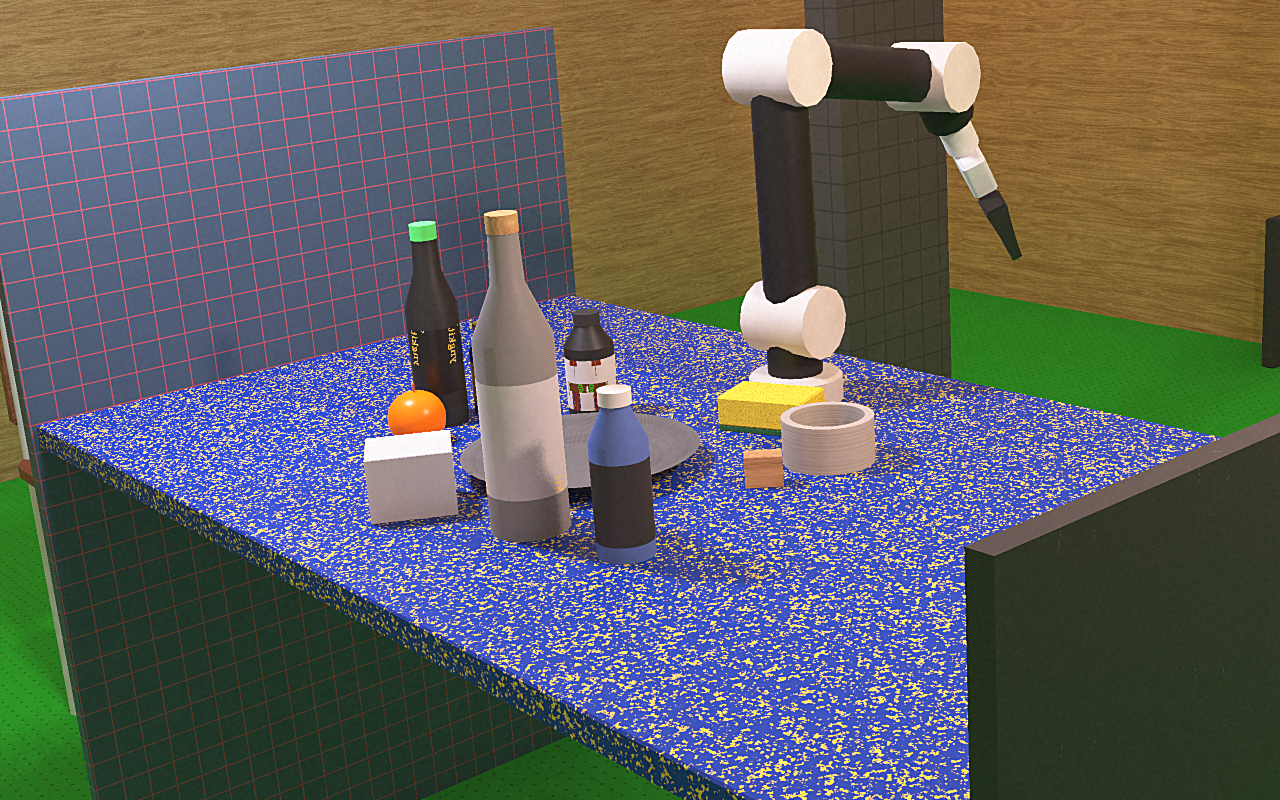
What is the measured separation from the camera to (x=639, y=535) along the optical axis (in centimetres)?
151.2

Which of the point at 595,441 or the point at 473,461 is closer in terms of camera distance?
the point at 595,441

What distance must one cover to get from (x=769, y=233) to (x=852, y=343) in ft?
3.654

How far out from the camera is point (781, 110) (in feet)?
5.998

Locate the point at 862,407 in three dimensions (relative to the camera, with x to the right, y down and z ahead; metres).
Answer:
(0.227, 0.008, 1.751)

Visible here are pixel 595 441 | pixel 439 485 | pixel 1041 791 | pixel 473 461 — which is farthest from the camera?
pixel 473 461

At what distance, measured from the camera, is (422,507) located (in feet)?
5.462

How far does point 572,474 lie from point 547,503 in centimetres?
17.0

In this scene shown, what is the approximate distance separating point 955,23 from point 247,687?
3.558m

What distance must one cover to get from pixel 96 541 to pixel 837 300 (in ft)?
3.233

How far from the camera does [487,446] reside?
1578 millimetres

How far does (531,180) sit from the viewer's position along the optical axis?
2487 millimetres

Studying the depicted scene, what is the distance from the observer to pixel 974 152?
2.101 metres

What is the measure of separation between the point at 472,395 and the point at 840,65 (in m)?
0.591

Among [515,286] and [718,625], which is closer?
[718,625]

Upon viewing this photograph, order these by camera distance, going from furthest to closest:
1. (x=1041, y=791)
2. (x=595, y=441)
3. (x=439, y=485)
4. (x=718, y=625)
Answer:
(x=439, y=485) → (x=595, y=441) → (x=718, y=625) → (x=1041, y=791)

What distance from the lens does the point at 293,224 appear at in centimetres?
226.1

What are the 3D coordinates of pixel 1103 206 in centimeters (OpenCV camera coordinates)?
(132.3, -55.2, 489.8)

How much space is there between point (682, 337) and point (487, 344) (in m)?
0.757

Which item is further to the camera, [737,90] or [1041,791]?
[737,90]

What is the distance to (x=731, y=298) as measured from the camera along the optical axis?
5535mm

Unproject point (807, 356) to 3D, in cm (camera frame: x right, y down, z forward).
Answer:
(18.6, -4.8, 190.3)

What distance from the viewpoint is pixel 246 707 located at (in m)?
2.345
